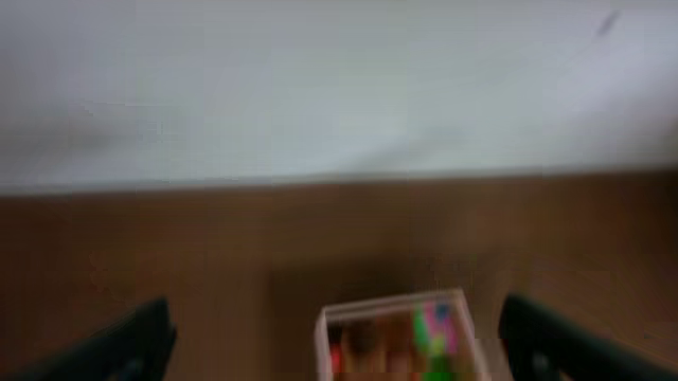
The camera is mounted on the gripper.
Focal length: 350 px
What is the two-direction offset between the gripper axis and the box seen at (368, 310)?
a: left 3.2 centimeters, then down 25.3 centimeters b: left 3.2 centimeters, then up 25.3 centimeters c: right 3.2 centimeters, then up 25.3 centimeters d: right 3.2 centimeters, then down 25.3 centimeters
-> d
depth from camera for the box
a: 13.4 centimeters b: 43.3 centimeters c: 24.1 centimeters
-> b
